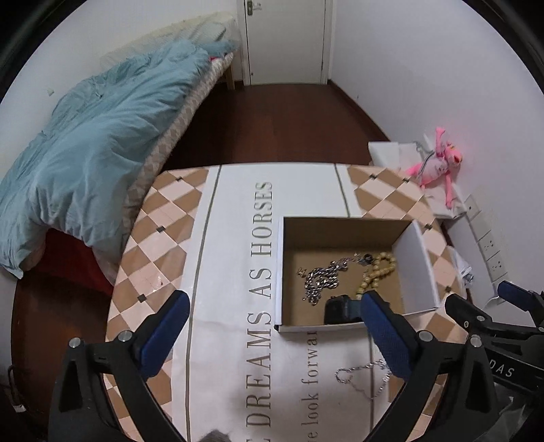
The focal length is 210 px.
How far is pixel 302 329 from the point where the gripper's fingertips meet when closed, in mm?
99

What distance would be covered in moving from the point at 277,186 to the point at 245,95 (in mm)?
1867

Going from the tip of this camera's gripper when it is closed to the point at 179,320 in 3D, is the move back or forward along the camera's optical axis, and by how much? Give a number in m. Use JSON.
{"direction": "back", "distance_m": 0.037}

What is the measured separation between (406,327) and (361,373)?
0.189m

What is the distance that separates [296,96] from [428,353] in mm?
2109

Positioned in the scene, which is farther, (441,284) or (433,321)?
(441,284)

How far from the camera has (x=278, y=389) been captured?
0.626 ft

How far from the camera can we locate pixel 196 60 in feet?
2.448

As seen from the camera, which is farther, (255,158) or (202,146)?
(202,146)

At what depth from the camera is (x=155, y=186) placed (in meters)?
0.376

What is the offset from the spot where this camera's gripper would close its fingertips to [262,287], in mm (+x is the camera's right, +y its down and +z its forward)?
(-14, 38, 133)

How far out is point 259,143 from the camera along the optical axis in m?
1.206

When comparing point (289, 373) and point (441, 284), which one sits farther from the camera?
point (441, 284)

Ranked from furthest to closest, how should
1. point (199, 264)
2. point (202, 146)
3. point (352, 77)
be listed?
1. point (352, 77)
2. point (202, 146)
3. point (199, 264)

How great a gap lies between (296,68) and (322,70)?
298 mm

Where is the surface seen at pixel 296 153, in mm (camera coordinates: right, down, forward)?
(133, -447, 1142)

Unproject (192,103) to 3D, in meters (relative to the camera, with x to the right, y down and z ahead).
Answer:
(-0.324, -0.510, 0.674)

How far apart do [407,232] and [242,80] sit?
236.3cm

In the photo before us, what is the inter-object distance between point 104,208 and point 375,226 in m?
0.426

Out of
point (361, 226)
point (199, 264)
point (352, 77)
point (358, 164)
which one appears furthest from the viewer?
point (352, 77)

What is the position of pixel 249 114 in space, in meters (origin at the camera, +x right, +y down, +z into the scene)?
(-0.187, -0.922, 1.451)

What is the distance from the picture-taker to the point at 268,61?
5.468 ft

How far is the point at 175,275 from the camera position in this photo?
27.2 centimetres

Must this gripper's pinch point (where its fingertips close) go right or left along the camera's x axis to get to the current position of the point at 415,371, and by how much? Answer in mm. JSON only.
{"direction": "right", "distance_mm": 47}

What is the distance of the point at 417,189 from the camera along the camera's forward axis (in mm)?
358

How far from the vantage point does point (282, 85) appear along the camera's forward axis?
6.142 feet

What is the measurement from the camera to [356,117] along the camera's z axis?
4.742 feet
